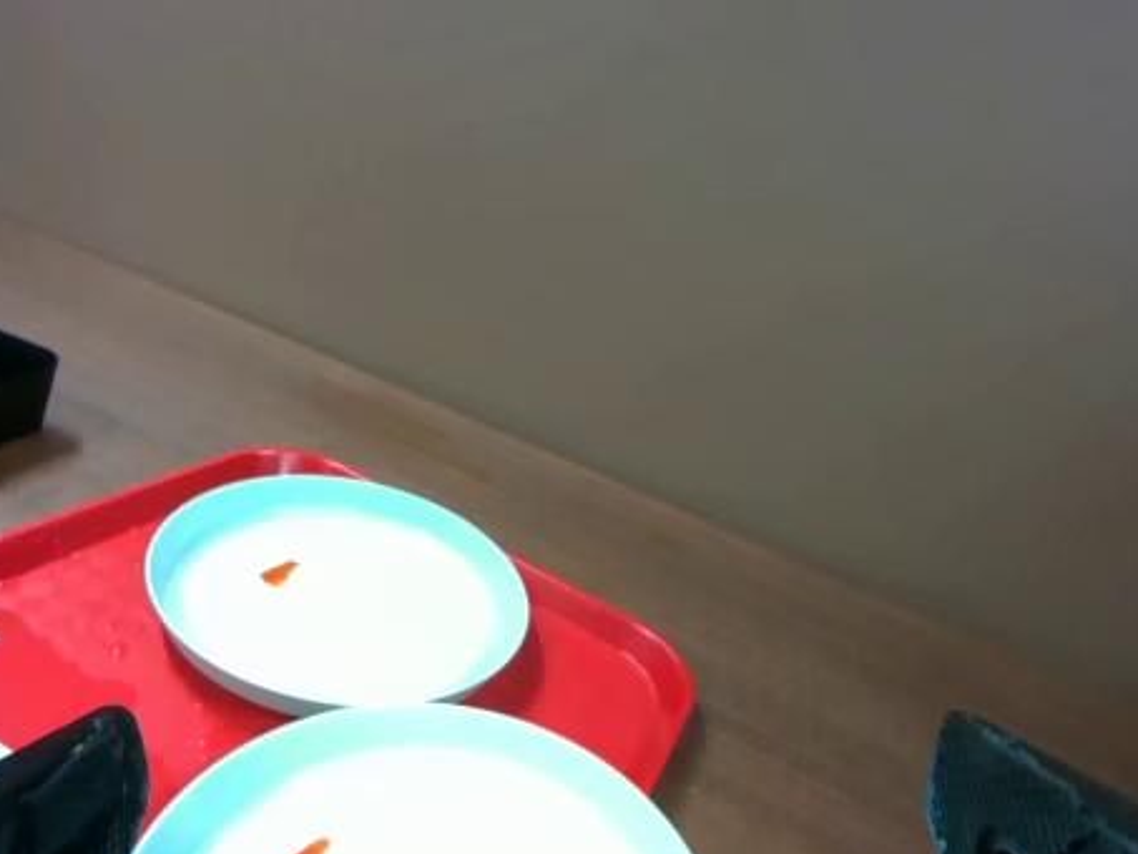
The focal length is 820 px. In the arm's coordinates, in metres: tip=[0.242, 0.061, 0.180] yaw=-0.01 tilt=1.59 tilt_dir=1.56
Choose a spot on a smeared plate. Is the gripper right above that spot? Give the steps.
Smeared plate: at (471, 812)
Spot straight below the gripper: below the picture
Gap right in the picture ≈ 0.027 m
Gap up in the picture ≈ 0.159 m
Picture right, in the arm's axes = (cos(yaw), sin(yaw)) = (cos(-0.01), sin(-0.01)) = (1.000, -0.010)
Picture up, in the arm's axes = (-sin(yaw), cos(yaw)) = (0.010, 1.000)
Move = gap right * picture right + gap up * picture up = 0.027 * (1.000, -0.010) + 0.159 * (0.010, 1.000) = (0.029, 0.159) m
Goal = tip + move = (0.242, 0.061) + (0.029, 0.159) = (0.271, 0.220) m
Distance to move = sqrt(0.029^2 + 0.159^2) = 0.162 m
Lined up (within 0.02 m)? 0.162 >= 0.02, so no
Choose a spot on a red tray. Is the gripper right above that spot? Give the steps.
Red tray: at (1, 639)
Spot straight below the gripper: below the picture
Gap right in the picture ≈ -0.173 m
Gap up in the picture ≈ 0.198 m
Picture right, in the arm's axes = (cos(yaw), sin(yaw)) = (cos(-0.01), sin(-0.01)) = (1.000, -0.010)
Picture up, in the arm's axes = (-sin(yaw), cos(yaw)) = (0.010, 1.000)
Move = gap right * picture right + gap up * picture up = -0.173 * (1.000, -0.010) + 0.198 * (0.010, 1.000) = (-0.171, 0.200) m
Goal = tip + move = (0.242, 0.061) + (-0.171, 0.200) = (0.071, 0.261) m
Distance to move = sqrt((-0.171)^2 + 0.200^2) = 0.263 m
Lined up (within 0.02 m)? 0.263 >= 0.02, so no
